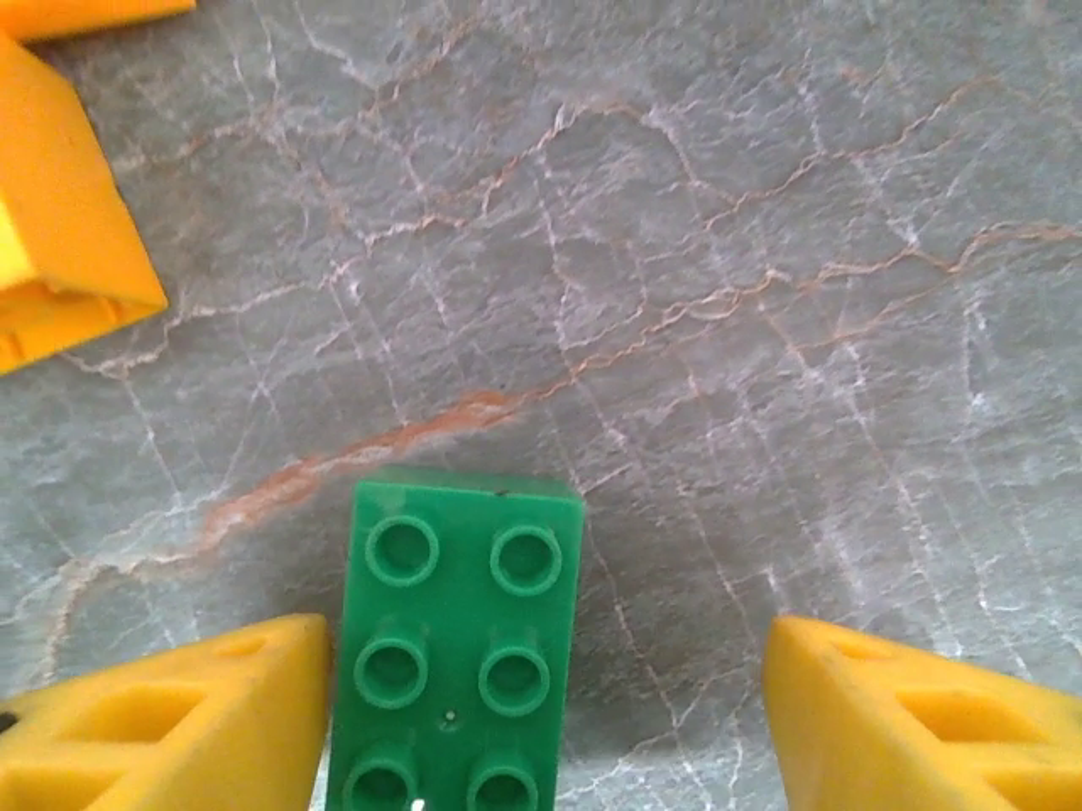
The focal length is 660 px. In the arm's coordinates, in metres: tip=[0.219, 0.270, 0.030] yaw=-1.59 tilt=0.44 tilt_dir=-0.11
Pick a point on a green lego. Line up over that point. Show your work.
Green lego: pixel (464, 561)
Going straight down, the gripper lands at: (550, 648)
Error right in the picture ≈ -0.012 m
Error up in the picture ≈ 0.014 m
Picture right, in the arm's axes = (cos(yaw), sin(yaw)) = (cos(-1.59), sin(-1.59)) = (-0.019, -1.000)
Picture up, in the arm's axes = (-sin(yaw), cos(yaw)) = (1.000, -0.019)
Move = error right × picture right + error up × picture up = -0.012 × (-0.019, -1.000) + 0.014 × (1.000, -0.019) = (0.014, 0.012) m
Goal = tip + move = (0.219, 0.270) + (0.014, 0.012) = (0.233, 0.282) m
Length of the move = √(0.014² + 0.012²) = 0.018 m
Already lined up (within 0.02 m)? 0.018 < 0.02, so yes
